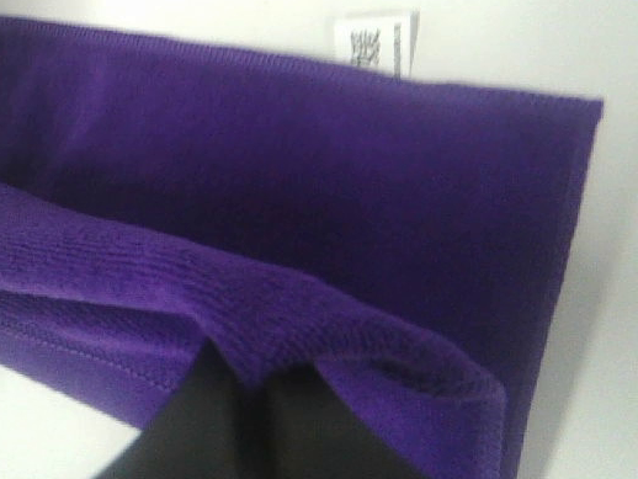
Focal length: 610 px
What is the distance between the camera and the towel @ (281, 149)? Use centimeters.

21.9 cm

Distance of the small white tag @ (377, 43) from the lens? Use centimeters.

20.4 cm

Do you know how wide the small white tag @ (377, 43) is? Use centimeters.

1.8 cm

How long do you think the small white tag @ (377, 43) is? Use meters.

0.027 m

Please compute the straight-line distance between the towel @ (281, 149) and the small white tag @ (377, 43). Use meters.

0.048 m

